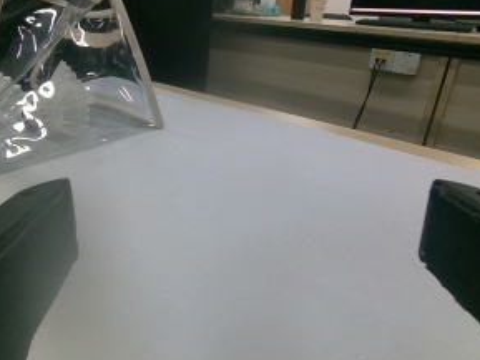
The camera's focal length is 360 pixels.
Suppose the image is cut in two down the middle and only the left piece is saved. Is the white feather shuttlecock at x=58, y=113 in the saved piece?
yes
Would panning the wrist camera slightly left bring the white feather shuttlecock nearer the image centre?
yes
